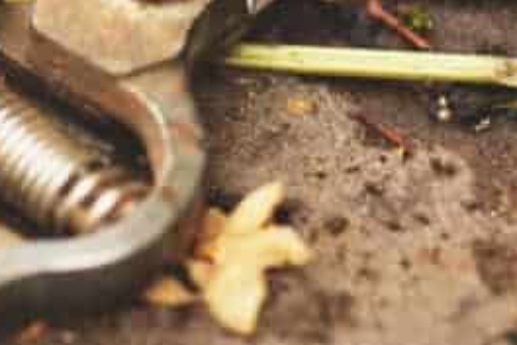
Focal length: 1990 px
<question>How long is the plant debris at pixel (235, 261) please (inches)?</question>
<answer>0.9 inches.</answer>
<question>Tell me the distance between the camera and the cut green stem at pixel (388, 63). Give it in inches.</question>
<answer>12.8 inches.</answer>
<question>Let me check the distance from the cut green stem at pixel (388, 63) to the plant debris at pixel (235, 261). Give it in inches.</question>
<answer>1.8 inches.</answer>
